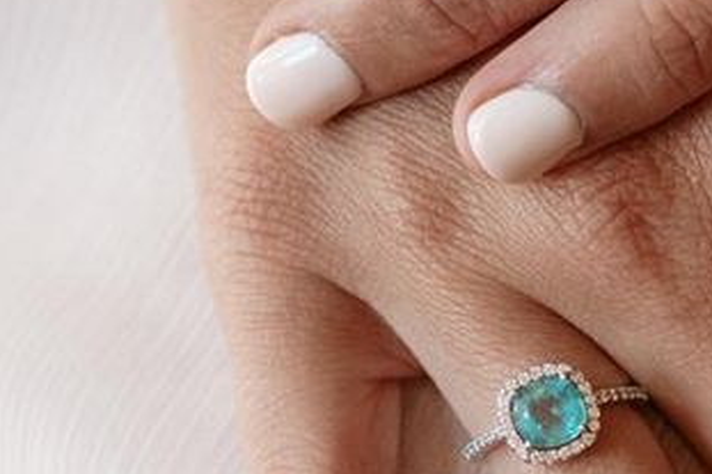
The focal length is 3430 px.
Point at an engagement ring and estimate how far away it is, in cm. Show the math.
Pixel: (550, 415)
Edge pixels: (459, 449), (644, 388)
Size in the image = √((644 - 459)² + (449 - 388)²) = 195 px
True size ≈ 1.9 cm
Depth = focal length × true size / size in the image = 3430 × 1.9 / 195 = 33.4 cm
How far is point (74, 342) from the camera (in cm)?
35.3
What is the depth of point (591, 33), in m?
0.330
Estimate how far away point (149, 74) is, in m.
0.368
